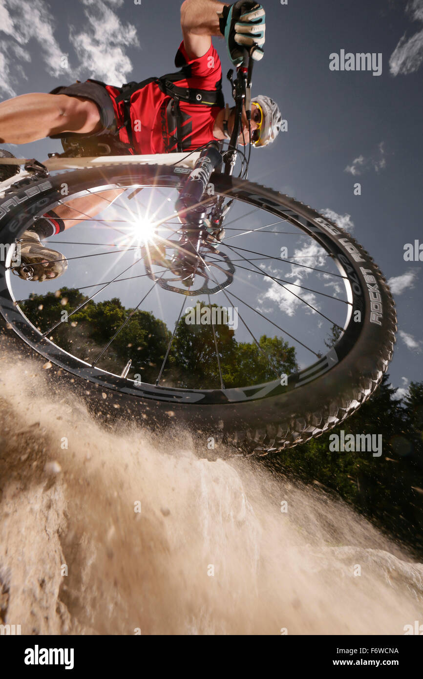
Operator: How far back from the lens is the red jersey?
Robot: 1.299 m
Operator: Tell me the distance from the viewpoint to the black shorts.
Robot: 1.117 m
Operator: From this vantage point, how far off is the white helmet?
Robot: 1.262 m
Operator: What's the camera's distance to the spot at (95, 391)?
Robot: 0.728 m
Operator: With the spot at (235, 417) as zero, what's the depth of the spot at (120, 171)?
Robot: 0.316 m
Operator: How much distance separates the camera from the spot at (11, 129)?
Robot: 1.004 m
